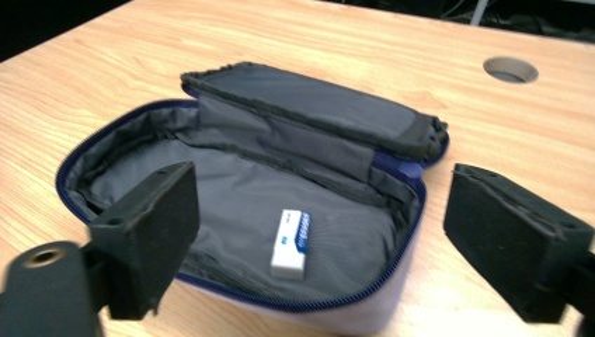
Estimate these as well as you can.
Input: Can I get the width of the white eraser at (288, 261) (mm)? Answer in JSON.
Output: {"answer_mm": 20}
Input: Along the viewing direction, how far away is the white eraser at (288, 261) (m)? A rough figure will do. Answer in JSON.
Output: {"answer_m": 0.18}
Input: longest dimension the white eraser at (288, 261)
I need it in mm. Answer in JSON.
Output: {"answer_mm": 41}
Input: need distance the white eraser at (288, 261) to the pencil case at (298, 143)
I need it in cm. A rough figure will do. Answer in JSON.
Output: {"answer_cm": 8}
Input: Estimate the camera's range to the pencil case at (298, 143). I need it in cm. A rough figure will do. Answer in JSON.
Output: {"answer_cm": 22}
